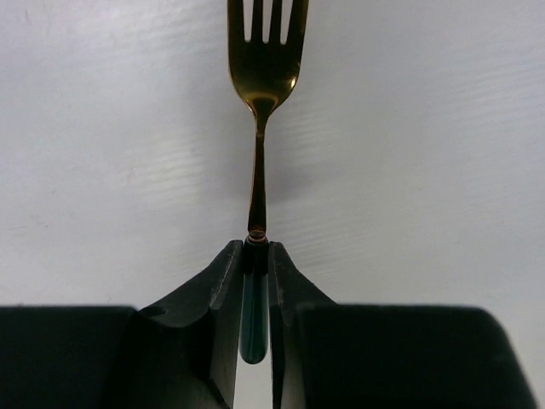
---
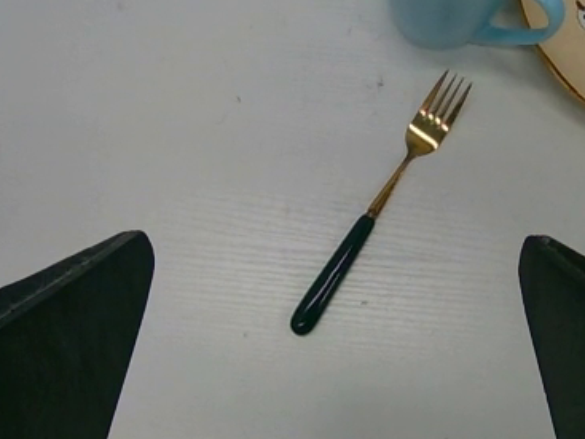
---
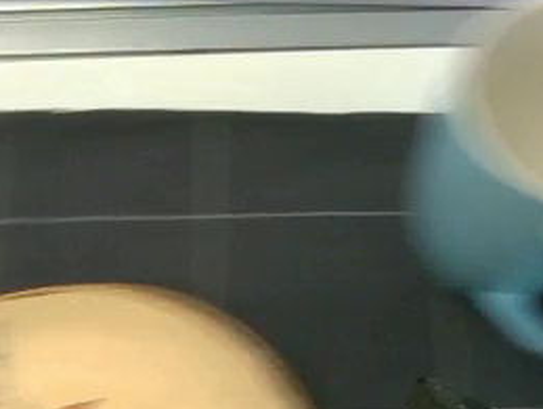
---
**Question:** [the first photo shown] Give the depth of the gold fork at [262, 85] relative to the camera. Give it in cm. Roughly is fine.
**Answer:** 12 cm.

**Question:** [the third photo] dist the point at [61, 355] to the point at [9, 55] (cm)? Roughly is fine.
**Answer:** 17 cm.

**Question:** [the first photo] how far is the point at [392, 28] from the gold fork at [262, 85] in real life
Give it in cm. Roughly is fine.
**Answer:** 7 cm.

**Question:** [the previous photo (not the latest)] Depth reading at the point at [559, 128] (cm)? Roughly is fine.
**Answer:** 39 cm.

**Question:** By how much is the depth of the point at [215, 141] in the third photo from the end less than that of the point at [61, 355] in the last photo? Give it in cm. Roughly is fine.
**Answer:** 15 cm.

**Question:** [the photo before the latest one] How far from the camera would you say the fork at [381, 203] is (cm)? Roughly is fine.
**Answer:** 39 cm.

